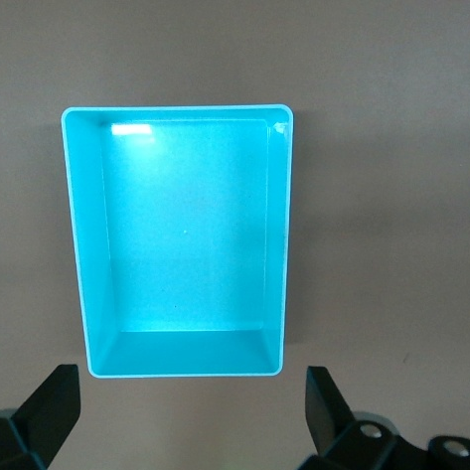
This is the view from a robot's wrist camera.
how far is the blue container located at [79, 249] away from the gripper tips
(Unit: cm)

31.8cm

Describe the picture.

An empty bright blue rectangular tray sits on a plain grey-brown surface, with two black gripper fingers showing at the bottom corners.

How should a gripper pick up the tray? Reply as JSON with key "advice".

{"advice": "Pinch one side wall at the rim, near its middle, and lift slowly to keep it level."}

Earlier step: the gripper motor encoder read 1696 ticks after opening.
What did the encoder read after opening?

The encoder read 1696 ticks after opening.

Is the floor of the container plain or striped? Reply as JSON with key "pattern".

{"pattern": "plain"}

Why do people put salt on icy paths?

Salt lowers the freezing point of water, which helps the ice melt.

